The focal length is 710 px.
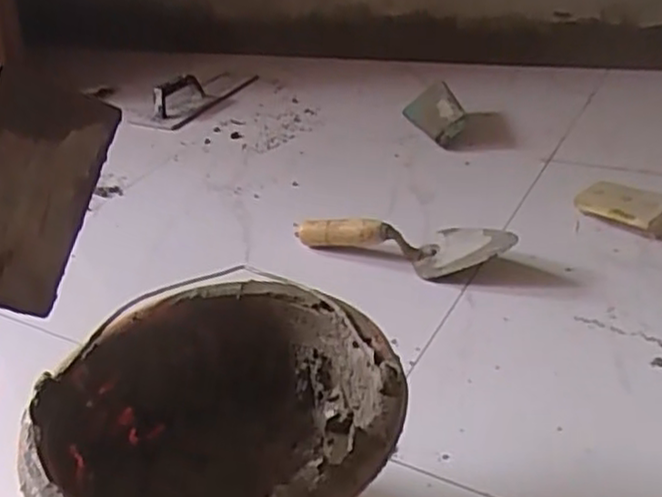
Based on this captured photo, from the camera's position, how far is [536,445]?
0.627 m

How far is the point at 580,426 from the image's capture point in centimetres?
64.4

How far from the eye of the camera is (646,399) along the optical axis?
0.667 metres

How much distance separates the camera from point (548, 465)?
1.989 feet

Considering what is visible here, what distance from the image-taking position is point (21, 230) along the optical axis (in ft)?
1.360

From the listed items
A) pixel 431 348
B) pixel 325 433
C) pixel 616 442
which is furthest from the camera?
pixel 431 348

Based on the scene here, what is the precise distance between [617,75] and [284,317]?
39.80 inches

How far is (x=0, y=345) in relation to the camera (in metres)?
0.858

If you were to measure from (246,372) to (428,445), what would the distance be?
6.89 inches

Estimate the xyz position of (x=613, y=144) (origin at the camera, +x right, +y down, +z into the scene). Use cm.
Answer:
(45.0, -16.7, 115.2)

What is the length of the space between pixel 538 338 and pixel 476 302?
8.2 cm

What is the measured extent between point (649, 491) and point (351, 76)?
1.056 m

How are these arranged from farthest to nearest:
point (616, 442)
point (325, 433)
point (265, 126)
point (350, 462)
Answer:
point (265, 126), point (616, 442), point (325, 433), point (350, 462)

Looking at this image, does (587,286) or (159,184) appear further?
(159,184)

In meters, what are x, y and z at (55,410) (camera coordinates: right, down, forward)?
(-0.197, 0.116, 0.506)

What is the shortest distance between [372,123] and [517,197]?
0.329 meters

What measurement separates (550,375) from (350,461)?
1.170ft

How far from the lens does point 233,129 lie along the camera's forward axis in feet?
4.128

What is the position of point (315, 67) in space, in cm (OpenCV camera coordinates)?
(-3.2, -38.3, 150.7)

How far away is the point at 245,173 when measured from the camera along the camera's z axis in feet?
3.644

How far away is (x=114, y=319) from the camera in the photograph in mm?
555

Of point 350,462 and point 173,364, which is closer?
point 350,462

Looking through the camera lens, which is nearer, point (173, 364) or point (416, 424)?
point (173, 364)
